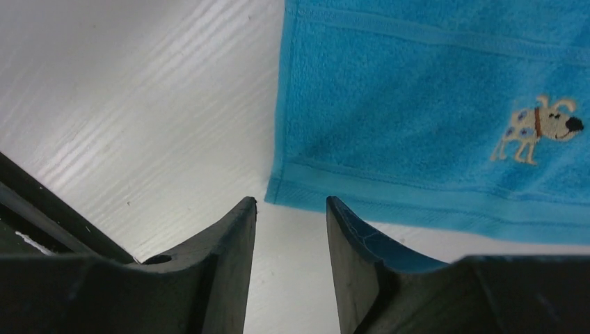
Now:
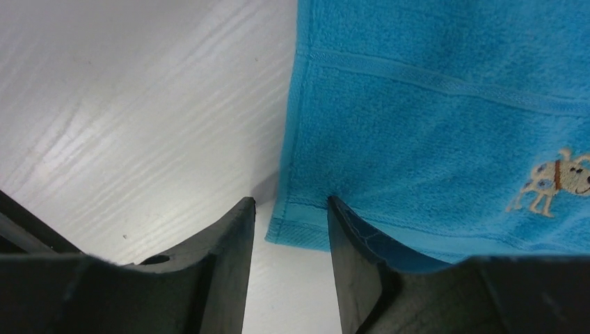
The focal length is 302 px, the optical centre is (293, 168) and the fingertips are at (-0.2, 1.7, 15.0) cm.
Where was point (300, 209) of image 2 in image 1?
[296, 169]
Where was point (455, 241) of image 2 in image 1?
[446, 195]
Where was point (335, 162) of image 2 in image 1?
[326, 116]
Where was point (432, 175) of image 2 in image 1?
[418, 126]
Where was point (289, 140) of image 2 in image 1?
[282, 95]
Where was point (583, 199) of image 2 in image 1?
[563, 144]
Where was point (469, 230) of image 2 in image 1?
[458, 182]
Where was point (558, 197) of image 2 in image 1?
[540, 144]
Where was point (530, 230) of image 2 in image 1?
[516, 179]
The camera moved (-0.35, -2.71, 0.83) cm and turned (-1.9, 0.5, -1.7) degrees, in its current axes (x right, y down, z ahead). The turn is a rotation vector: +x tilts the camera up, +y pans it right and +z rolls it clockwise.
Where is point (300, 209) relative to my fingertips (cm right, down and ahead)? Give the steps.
Same point in image 1: (296, 169)
Lens distortion: small
Corrected for the turn = (296, 169) rotated by (1.9, -0.5, 1.7) degrees = (293, 159)
Shift in y = 159 − 209 = -50 px
Pixels from centre = 159 − 168 = -9 px
Depth = (focal length × move down − pixels from centre × move ahead) / shift = (302 × (-2.71) − (-9) × 0.83) / (-50) = (-818.42 − (-7.47)) / (-50) = -810.95 / (-50) = 16.2 cm
Right of the camera = (x − centre x) × depth / focal length = (300 − 293) × 16.2 / 302 = 0.4 cm
Down from the camera = (y − centre y) × depth / focal length = (209 − 168) × 16.2 / 302 = 2.2 cm
Offset = (right, down, depth) − fingertips = (0.4, 2.2, 16.2) − (-0.2, 1.7, 15.0) = (0.6, 0.5, 1.2) cm
Would the fingertips close on that exact spot? maybe
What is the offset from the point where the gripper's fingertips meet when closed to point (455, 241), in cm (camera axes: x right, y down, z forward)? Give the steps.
Same point in image 1: (446, 195)
Lens distortion: small
Corrected for the turn = (446, 195) rotated by (1.9, -0.5, 1.7) degrees = (442, 189)
Shift in y = 189 − 241 = -52 px
Pixels from centre = 189 − 168 = 21 px
Depth = (focal length × move down − pixels from centre × move ahead) / shift = (302 × (-2.71) − 21 × 0.83) / (-52) = (-818.42 − 17.43) / (-52) = -835.85 / (-52) = 16.1 cm
Right of the camera = (x − centre x) × depth / focal length = (455 − 293) × 16.1 / 302 = 8.6 cm
Down from the camera = (y − centre y) × depth / focal length = (241 − 168) × 16.1 / 302 = 3.9 cm
Offset = (right, down, depth) − fingertips = (8.6, 3.9, 16.1) − (-0.2, 1.7, 15.0) = (8.8, 2.2, 1.1) cm
Would the fingertips close on that exact spot? no
